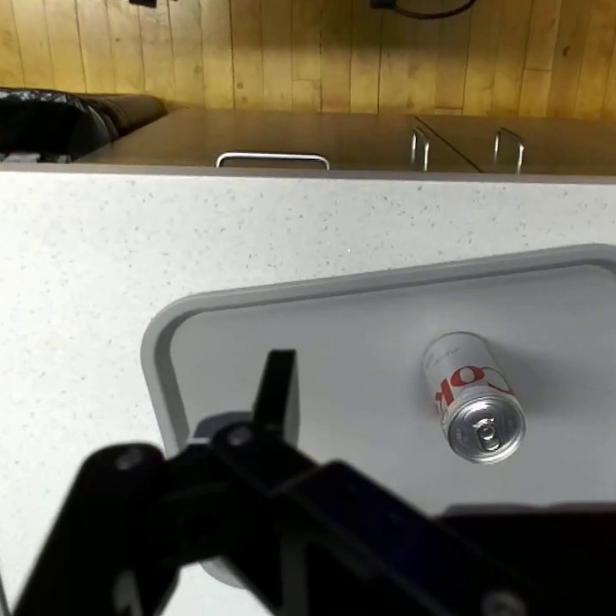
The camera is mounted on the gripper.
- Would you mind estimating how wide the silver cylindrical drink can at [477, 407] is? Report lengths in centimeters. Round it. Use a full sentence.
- In reality, the silver cylindrical drink can at [477, 407] is 5 centimeters wide.
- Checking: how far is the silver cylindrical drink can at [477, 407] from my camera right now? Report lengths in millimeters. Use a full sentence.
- Seen from the camera, the silver cylindrical drink can at [477, 407] lies at a depth of 422 millimeters.
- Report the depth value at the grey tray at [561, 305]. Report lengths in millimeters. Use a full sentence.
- The grey tray at [561, 305] has a depth from the camera of 510 millimeters.
